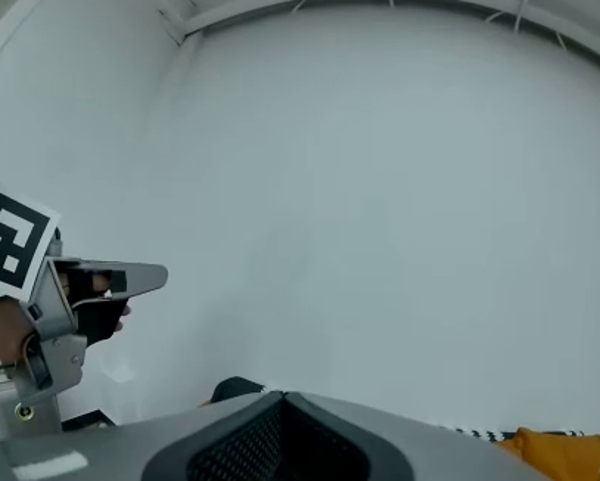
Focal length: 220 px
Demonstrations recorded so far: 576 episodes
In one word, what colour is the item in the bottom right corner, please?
Orange

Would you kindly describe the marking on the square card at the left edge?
A blocky black-and-white marker pattern

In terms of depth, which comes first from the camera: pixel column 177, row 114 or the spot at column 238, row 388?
It's the spot at column 238, row 388.

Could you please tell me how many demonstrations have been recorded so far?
576 episodes

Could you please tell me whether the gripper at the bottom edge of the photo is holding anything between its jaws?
No, its jaws aren't holding anything.

